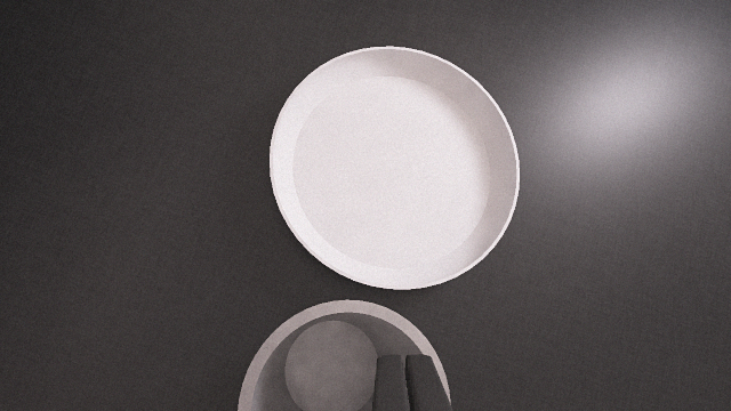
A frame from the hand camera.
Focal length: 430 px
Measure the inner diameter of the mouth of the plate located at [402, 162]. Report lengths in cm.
16.4 cm
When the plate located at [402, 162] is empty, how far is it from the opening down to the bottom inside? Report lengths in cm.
1.6 cm
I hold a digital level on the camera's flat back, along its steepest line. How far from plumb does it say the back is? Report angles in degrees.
75 deg
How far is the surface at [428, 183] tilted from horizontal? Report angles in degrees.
0 deg
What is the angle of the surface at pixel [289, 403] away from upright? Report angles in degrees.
8 deg
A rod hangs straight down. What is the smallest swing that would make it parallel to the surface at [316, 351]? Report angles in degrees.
90 deg
